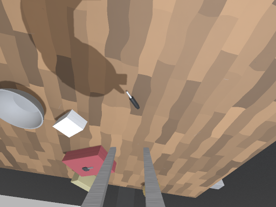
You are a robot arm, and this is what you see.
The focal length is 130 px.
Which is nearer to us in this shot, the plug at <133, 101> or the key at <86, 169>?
The plug
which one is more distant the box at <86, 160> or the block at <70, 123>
The box
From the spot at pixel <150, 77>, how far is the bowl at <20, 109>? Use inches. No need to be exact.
13 in
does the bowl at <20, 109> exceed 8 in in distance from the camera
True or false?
True
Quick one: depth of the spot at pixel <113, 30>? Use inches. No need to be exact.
8 in
